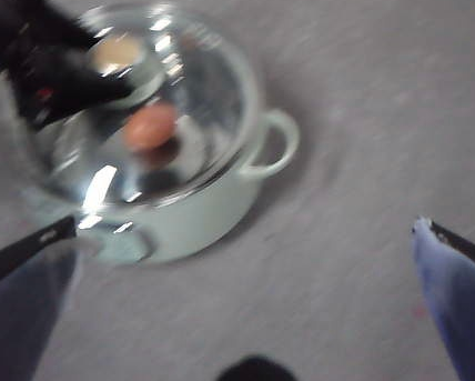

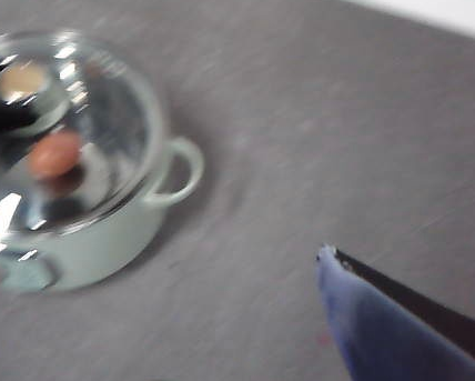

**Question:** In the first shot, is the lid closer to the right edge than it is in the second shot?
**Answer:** Yes.

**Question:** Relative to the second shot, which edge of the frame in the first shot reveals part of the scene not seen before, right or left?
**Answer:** Left.

